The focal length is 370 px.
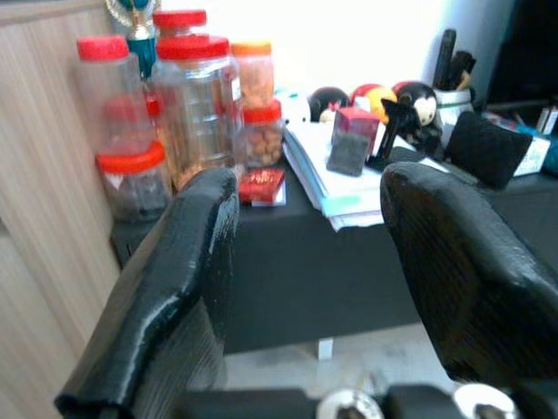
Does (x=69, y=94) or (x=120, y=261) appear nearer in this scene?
(x=69, y=94)

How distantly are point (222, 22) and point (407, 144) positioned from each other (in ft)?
1.609

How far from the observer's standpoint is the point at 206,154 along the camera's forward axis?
0.630 metres

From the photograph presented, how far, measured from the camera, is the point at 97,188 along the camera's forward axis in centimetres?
55.0

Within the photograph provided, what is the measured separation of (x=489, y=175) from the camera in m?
0.682

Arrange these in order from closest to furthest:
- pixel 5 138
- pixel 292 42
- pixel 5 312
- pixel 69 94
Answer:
pixel 5 138
pixel 5 312
pixel 69 94
pixel 292 42

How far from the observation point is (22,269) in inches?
15.22

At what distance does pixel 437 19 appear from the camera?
0.889 m

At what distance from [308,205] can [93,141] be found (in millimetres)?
354

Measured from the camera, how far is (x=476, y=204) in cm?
6.6

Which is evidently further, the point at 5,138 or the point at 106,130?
the point at 106,130

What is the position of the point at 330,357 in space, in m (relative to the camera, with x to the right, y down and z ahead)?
(0.138, 0.401, 0.998)

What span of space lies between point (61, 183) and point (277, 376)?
0.749m

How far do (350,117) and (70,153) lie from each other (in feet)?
1.457

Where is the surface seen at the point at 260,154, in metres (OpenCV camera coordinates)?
(-0.038, -0.112, 0.747)

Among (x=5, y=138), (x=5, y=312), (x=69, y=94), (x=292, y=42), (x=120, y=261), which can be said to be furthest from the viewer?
(x=292, y=42)

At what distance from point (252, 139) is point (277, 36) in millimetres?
301

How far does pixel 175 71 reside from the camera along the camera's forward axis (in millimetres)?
555

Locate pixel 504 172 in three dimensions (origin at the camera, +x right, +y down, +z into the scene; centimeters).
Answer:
(40.2, -6.6, 65.9)

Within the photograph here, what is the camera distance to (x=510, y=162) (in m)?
0.650

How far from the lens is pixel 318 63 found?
90.1 centimetres

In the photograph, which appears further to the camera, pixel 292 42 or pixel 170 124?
pixel 292 42

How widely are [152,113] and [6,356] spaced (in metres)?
0.394
